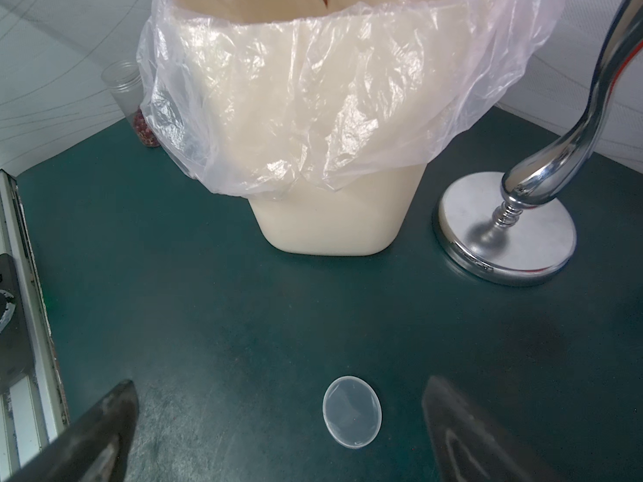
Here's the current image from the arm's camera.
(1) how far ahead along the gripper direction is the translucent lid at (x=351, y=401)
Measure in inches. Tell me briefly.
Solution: Still 5 in.
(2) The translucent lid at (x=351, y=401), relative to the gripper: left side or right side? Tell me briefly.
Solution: For the translucent lid at (x=351, y=401), it's right.
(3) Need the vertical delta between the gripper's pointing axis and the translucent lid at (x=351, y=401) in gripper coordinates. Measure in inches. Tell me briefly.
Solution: Nudge it 7 in down.
